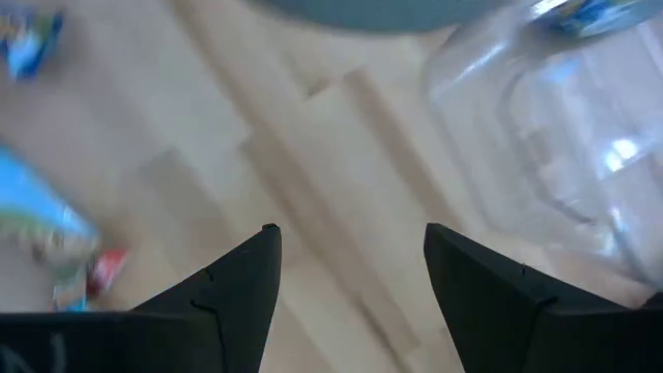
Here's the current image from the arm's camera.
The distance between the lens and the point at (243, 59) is 218 millimetres.
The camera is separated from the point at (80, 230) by 199 millimetres.
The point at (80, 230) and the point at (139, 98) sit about 87 millimetres from each other.
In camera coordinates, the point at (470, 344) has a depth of 81 millimetres.
